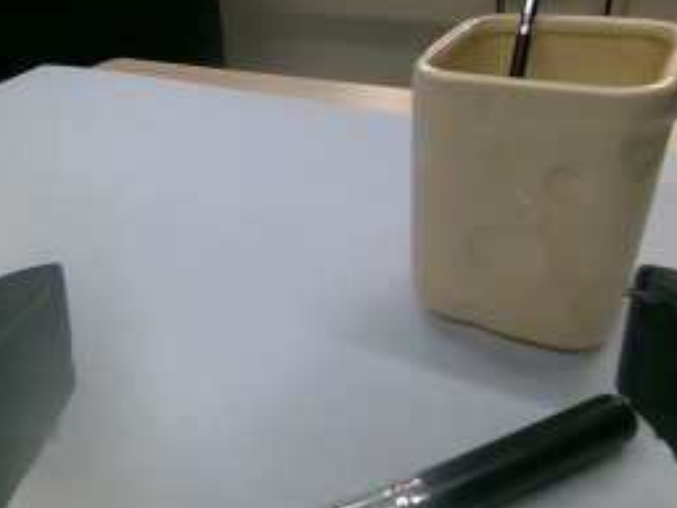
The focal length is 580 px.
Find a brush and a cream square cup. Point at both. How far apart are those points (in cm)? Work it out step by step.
Brush: at (448, 485), depth ~ 17.1 cm
Cream square cup: at (543, 181), depth ~ 18.5 cm
Difference in the image plane ~ 9.9 cm
Depth difference = 18.5 - 17.1 = 1.4 cm
Straight-line distance = sqrt(difference in the image plane**2 + depth difference**2) = sqrt(9.9**2 + 1.4**2) = 10.0 cm
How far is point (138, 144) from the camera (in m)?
0.444
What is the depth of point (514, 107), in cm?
17.8
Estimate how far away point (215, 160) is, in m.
0.406
